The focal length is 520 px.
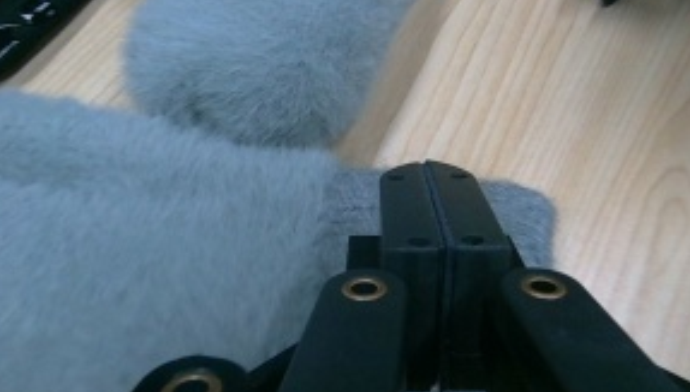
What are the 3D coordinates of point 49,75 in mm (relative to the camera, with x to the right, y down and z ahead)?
(-98, -40, 184)

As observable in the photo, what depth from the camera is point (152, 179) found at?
159mm

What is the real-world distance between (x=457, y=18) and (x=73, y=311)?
0.541 feet

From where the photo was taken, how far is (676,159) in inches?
6.90

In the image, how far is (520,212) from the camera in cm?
14.9

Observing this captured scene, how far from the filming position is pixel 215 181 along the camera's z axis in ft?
0.520

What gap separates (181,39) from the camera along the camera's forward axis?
0.535 feet

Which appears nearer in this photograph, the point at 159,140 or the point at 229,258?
the point at 229,258

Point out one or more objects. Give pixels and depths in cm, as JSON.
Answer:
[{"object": "grey mitten", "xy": [58, 289], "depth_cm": 14.3}]

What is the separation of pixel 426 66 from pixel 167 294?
0.119 metres

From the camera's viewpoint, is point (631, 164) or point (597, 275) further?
point (631, 164)

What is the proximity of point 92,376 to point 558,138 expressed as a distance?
0.157 meters

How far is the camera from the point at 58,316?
0.457ft

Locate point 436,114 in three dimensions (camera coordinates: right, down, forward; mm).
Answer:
(32, -28, 181)

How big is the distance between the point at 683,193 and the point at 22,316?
202 millimetres

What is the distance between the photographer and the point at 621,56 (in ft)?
0.651

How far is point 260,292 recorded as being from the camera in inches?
5.21

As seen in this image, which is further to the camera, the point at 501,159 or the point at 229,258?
the point at 501,159
